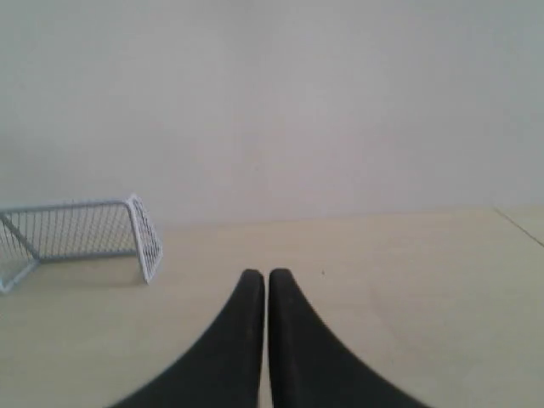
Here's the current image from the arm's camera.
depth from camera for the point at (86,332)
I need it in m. 0.47 meters
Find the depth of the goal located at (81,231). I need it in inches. 26 inches
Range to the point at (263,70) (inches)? 24 inches
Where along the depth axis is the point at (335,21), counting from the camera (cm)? 59 centimeters
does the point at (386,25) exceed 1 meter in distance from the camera No
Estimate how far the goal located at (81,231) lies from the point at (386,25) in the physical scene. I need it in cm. 56 centimeters
